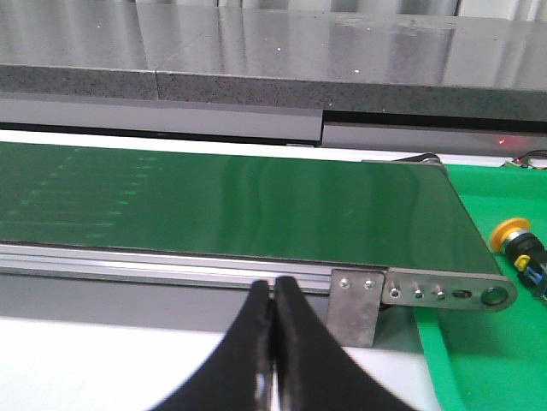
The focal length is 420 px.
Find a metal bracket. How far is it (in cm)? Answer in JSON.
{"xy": [355, 288], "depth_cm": 27.4}
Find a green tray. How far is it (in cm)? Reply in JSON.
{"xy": [487, 357], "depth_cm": 29.1}
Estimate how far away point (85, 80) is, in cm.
55.6
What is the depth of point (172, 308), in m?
0.33
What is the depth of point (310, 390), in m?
0.07
